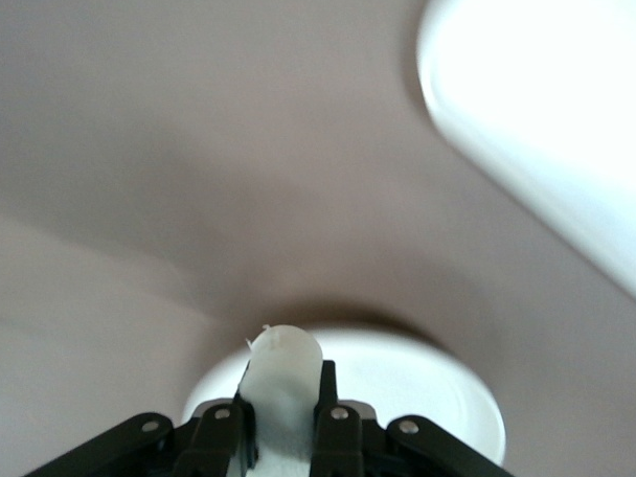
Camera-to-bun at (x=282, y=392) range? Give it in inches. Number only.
4.9
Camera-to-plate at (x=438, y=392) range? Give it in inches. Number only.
9.9
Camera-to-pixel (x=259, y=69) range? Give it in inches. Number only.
6.9
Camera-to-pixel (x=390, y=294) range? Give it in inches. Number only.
9.0
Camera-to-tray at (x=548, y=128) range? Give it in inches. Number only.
7.0
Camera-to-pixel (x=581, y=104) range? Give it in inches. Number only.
6.8
